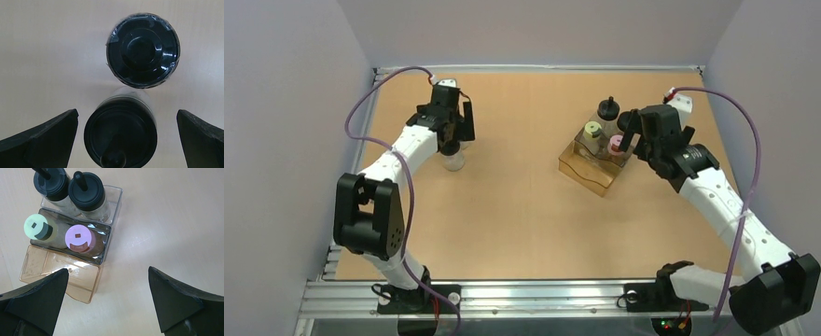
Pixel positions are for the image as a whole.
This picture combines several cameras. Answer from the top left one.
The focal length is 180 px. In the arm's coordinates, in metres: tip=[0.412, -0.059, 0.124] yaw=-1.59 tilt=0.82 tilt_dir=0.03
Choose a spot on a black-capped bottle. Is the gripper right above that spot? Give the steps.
Black-capped bottle: pixel (121, 136)
Spot straight below the gripper: (127, 112)
Offset right in the image ~ -0.004 m
Offset up in the image ~ -0.017 m
Image right, in the arm's axes = (cos(yaw), sin(yaw)) = (cos(-1.59), sin(-1.59)) = (-0.019, -1.000)
Image up, in the arm's axes = (-sin(yaw), cos(yaw)) = (1.000, -0.019)
Move = offset right * image right + offset up * image up = -0.004 * (-0.019, -1.000) + (-0.017) * (1.000, -0.019) = (-0.017, 0.004) m
Target = tip + move = (0.412, -0.059) + (-0.017, 0.004) = (0.395, -0.055) m
Distance to move = sqrt((-0.017)**2 + 0.004**2) = 0.017 m
Lined up (within 0.02 m)? 0.017 < 0.02, so yes
